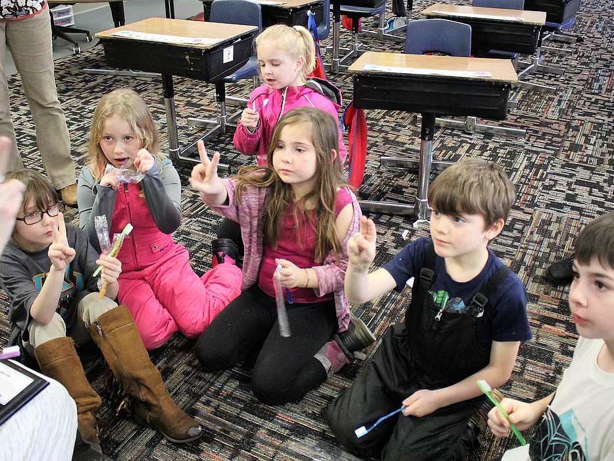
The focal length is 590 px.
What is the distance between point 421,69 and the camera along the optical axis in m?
2.56

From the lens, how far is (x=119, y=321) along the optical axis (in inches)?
66.9

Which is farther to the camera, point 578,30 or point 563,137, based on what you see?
point 578,30

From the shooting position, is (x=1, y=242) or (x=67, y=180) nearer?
(x=1, y=242)

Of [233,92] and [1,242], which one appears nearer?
[1,242]

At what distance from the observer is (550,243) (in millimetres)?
2607

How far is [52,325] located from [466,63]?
80.7 inches

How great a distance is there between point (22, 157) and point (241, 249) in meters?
1.78

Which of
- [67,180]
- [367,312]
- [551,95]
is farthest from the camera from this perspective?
[551,95]

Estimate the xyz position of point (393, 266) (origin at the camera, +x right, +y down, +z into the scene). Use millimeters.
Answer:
(228, 95, 1568)

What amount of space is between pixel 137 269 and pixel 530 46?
9.26ft

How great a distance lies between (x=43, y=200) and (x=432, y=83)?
1.62 m

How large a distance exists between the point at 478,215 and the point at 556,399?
445mm

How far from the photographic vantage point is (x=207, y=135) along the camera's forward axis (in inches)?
144

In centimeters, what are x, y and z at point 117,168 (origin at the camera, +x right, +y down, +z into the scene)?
(-61, -20, 193)

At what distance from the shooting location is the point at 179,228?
8.87 feet

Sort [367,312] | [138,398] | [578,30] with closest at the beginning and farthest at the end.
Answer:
[138,398] → [367,312] → [578,30]

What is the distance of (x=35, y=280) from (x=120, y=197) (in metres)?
0.37

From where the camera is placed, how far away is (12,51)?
8.93ft

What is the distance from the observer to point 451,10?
380cm

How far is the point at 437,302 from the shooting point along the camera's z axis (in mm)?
1522

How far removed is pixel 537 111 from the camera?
421 centimetres

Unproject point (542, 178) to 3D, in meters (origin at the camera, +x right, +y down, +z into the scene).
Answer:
(1.28, -0.28, 3.22)
